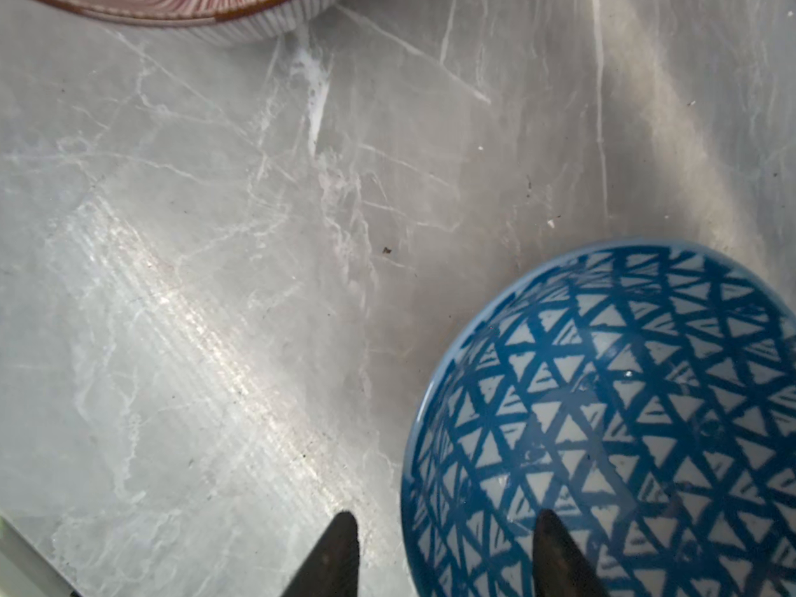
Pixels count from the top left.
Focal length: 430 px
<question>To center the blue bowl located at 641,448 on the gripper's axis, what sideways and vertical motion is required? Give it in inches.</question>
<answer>You'd move 2.6 inches right and 0.9 inches down.</answer>
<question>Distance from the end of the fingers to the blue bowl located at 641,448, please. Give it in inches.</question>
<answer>3.4 inches away.</answer>
